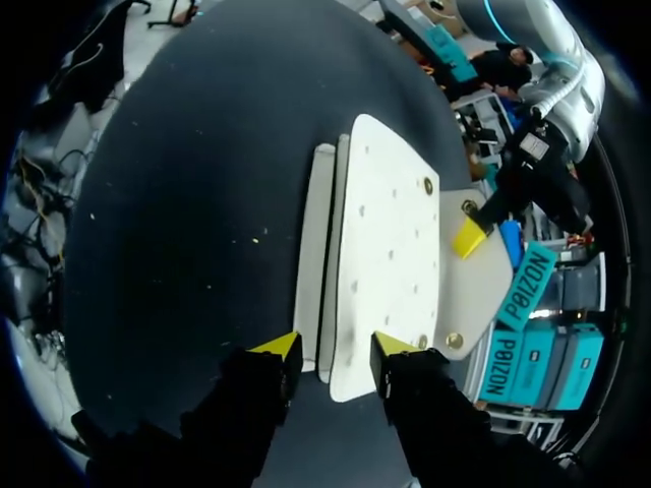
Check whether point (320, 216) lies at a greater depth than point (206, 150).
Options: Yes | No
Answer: Yes
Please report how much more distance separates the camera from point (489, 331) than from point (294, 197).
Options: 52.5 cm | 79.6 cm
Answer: 52.5 cm
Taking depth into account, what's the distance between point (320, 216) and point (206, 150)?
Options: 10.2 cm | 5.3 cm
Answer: 10.2 cm
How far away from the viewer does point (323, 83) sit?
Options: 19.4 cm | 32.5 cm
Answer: 19.4 cm
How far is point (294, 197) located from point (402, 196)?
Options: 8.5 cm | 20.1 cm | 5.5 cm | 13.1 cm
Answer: 8.5 cm
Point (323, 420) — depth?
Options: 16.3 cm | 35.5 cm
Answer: 16.3 cm
